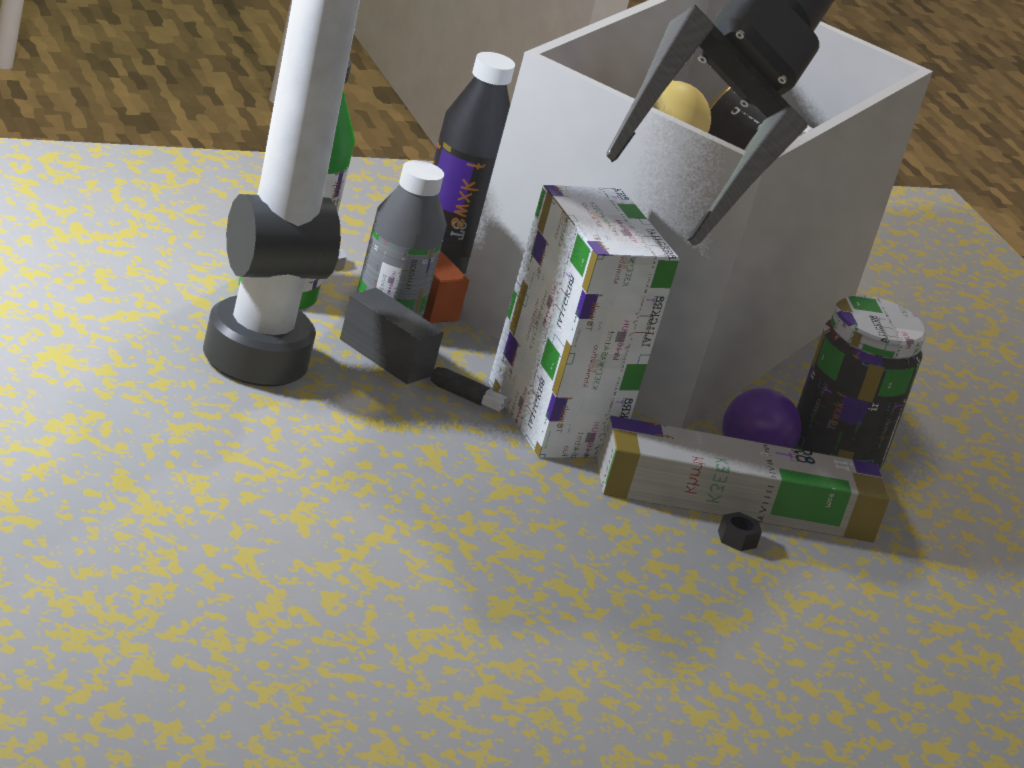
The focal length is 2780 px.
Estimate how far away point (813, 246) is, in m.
2.099
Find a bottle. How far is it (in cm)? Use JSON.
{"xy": [407, 238], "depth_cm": 199.9}
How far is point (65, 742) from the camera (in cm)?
154.4
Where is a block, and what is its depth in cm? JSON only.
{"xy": [391, 335], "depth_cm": 198.5}
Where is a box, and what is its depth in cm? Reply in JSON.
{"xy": [741, 479], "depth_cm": 192.0}
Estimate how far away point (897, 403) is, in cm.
200.3
